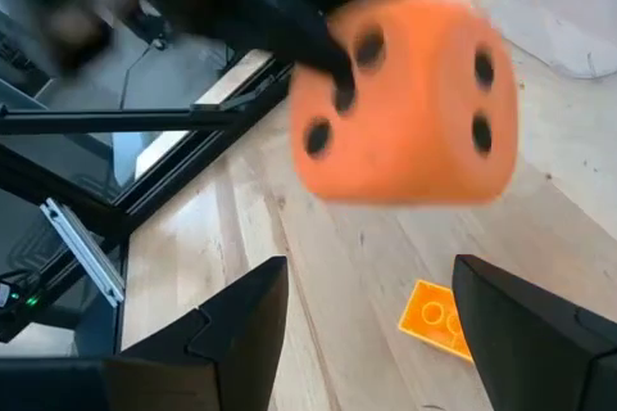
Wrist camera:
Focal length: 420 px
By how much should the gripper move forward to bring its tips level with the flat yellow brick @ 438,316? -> 10.3 cm
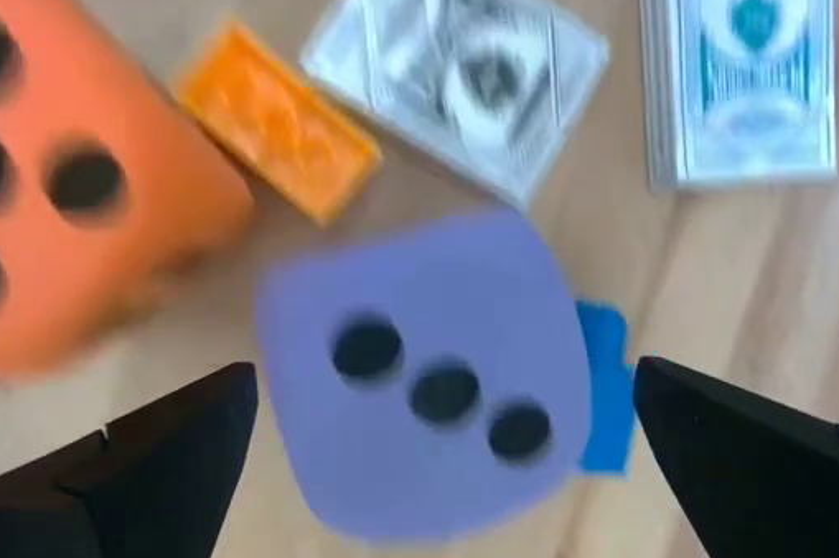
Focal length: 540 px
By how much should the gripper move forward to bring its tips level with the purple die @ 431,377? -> 1.5 cm
